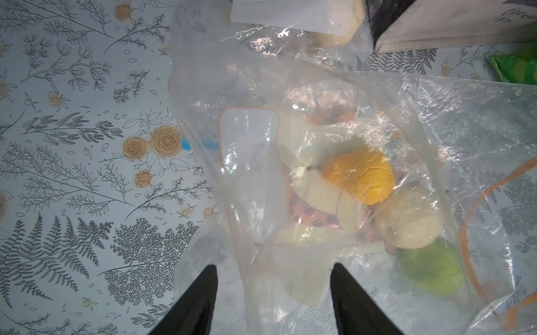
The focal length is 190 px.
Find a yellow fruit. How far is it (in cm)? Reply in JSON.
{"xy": [358, 171], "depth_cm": 23.8}
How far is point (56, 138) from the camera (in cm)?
23.5
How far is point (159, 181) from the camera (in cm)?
25.1
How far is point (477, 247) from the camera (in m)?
0.316
